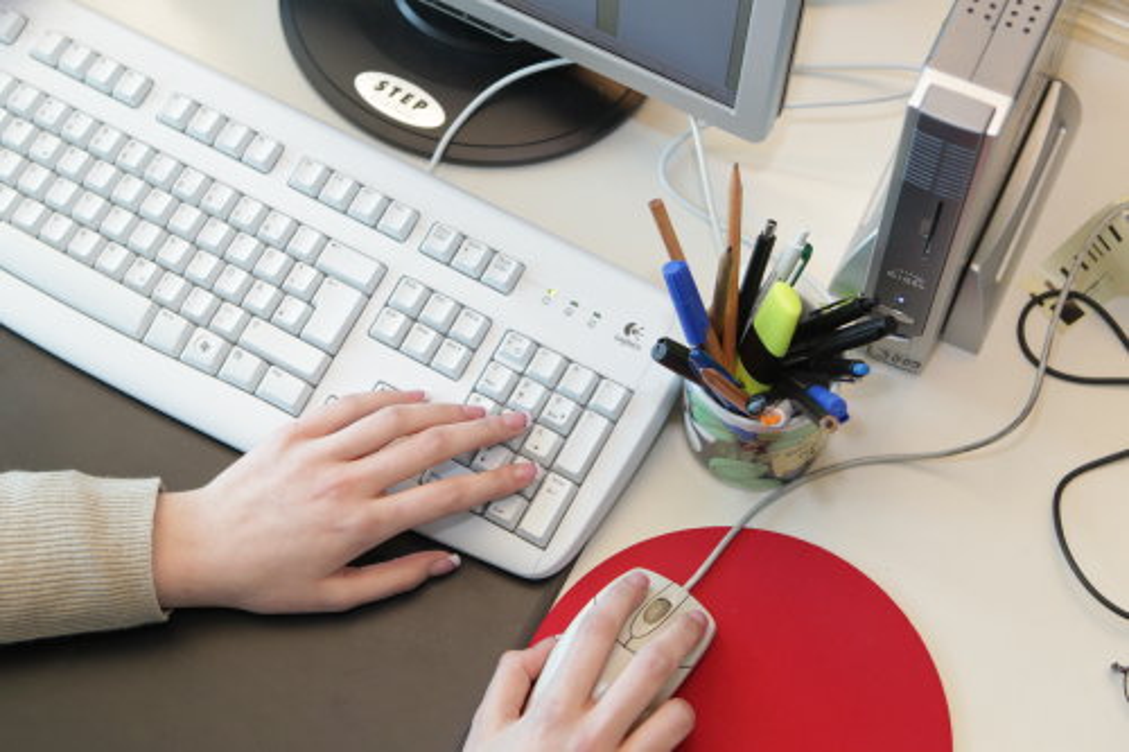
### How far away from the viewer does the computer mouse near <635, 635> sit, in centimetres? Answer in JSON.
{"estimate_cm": 95.7}

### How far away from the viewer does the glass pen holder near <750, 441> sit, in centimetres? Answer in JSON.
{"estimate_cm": 98.2}

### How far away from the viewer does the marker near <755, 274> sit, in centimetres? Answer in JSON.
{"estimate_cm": 96.9}

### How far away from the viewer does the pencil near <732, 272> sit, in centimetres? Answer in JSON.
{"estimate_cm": 95.6}

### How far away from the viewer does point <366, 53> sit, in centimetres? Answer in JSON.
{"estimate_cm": 116.4}

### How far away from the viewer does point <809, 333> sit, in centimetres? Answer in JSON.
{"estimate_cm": 95.7}

